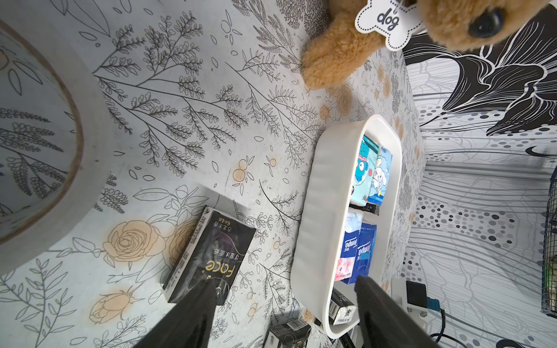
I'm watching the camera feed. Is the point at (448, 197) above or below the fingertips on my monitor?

The point at (448, 197) appears above the fingertips in the image.

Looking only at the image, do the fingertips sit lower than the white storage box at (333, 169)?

Yes.

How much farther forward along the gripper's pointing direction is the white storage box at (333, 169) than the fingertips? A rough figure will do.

Roughly 0.14 metres ahead of the tips.

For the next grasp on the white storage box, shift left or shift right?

The answer is right.

